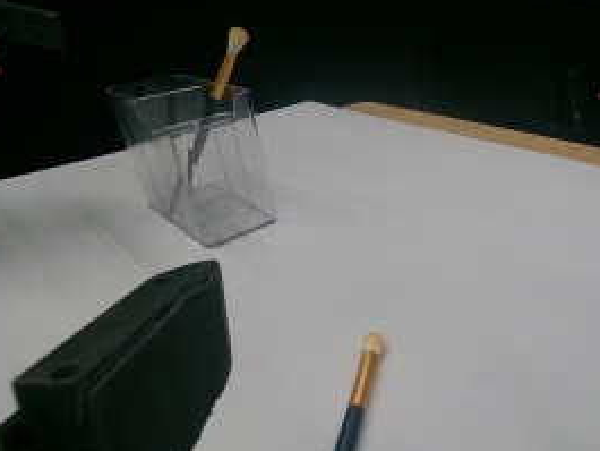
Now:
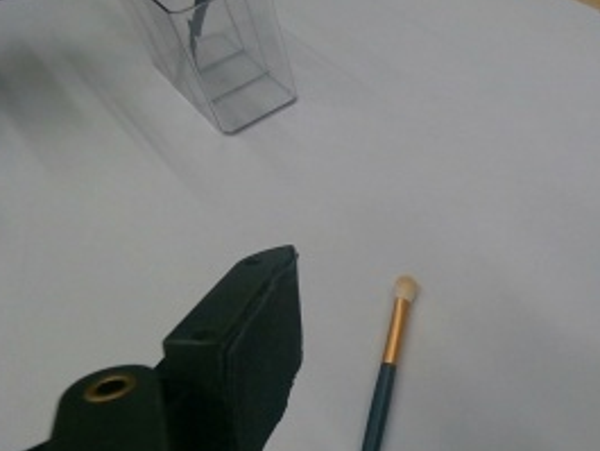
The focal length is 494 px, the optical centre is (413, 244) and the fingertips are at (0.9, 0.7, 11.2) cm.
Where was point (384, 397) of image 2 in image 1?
[350, 433]
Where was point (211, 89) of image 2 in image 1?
[200, 216]
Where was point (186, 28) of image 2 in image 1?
[186, 156]
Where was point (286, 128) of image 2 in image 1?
[265, 239]
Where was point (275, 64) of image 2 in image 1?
[259, 198]
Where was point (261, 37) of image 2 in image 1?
[250, 183]
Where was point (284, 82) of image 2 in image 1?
[265, 210]
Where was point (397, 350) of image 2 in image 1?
[365, 394]
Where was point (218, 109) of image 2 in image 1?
[203, 229]
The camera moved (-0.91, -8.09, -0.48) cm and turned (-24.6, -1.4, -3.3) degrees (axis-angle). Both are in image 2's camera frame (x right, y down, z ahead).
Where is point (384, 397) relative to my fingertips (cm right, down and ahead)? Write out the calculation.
In image 1: (350, 433)
Lens distortion: small
With the camera's turn undone = (350, 433) rotated by (24.6, 1.4, 3.3) degrees = (362, 209)
Disparity in y = 209 − 397 = -188 px
Pixels from centre = 209 − 244 = -35 px
Depth = (focal length × move down − pixels from centre × move ahead) / disparity = (494 × (-8.09) − (-35) × (-0.48)) / (-188) = (-3996.46 − 16.8) / (-188) = -4013.26 / (-188) = 21.3 cm
Right of the camera = (x − centre x) × depth / focal length = (384 − 413) × 21.3 / 494 = -1.3 cm
Down from the camera = (y − centre y) × depth / focal length = (397 − 244) × 21.3 / 494 = 6.6 cm
Offset = (right, down, depth) − fingertips = (-1.3, 6.6, 21.3) − (0.9, 0.7, 11.2) = (-2.2, 5.9, 10.1) cm
Between the fingers? no
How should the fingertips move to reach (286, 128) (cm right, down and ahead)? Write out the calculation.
In image 1: (265, 239)
Lens distortion: small
With the camera's turn undone = (265, 239) rotated by (24.6, 1.4, 3.3) degrees = (270, 3)
Disparity in y = 3 − 128 = -125 px
Pixels from centre = 3 − 244 = -241 px
Depth = (focal length × move down − pixels from centre × move ahead) / disparity = (494 × (-8.09) − (-241) × (-0.48)) / (-125) = (-3996.46 − 115.68) / (-125) = -4112.14 / (-125) = 32.9 cm
Right of the camera = (x − centre x) × depth / focal length = (286 − 413) × 32.9 / 494 = -8.5 cm
Down from the camera = (y − centre y) × depth / focal length = (128 − 244) × 32.9 / 494 = -7.7 cm
Offset = (right, down, depth) − fingertips = (-8.5, -7.7, 32.9) − (0.9, 0.7, 11.2) = (-9.4, -8.4, 21.7) cm
Between the fingers? no
